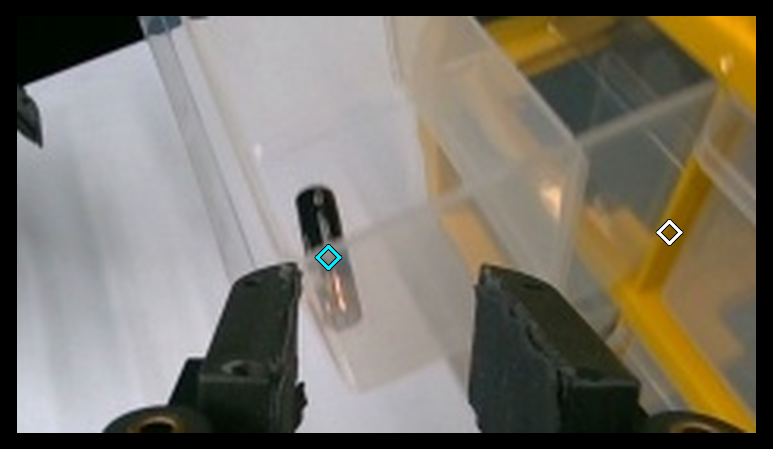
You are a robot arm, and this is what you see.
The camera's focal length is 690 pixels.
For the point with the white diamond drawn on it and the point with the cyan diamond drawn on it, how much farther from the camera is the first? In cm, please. roughly 4.5 centimeters
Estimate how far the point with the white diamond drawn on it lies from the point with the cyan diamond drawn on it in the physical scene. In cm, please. roughly 9.8 centimeters
